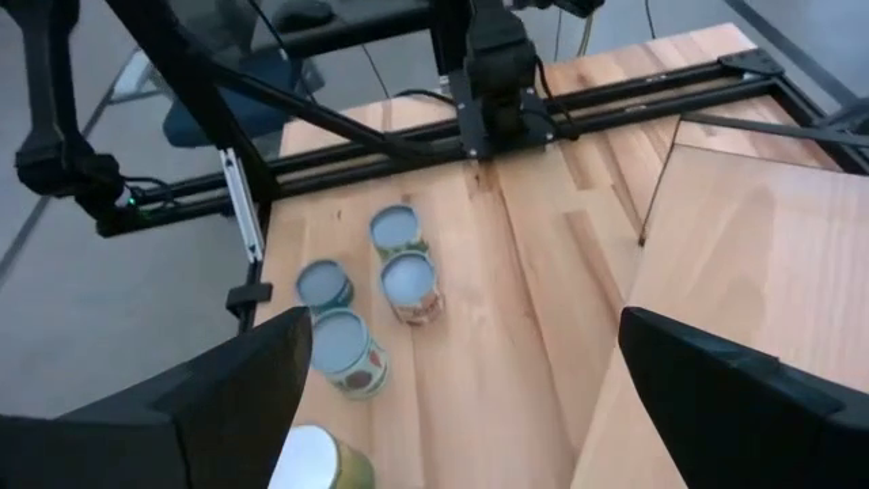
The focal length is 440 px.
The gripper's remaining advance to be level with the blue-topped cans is 13.2 in.
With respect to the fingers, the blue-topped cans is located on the left.
